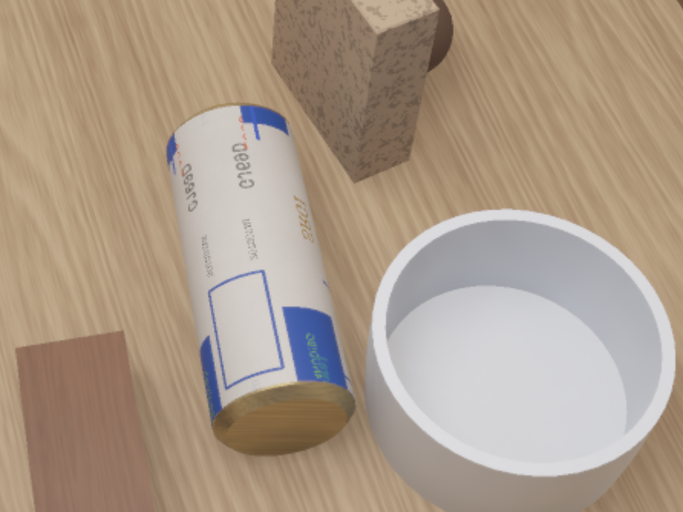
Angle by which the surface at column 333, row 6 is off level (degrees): 90
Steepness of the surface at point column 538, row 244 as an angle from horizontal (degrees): 89
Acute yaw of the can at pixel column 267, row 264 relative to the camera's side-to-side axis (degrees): 78
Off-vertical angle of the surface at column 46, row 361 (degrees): 90
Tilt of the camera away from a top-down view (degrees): 33
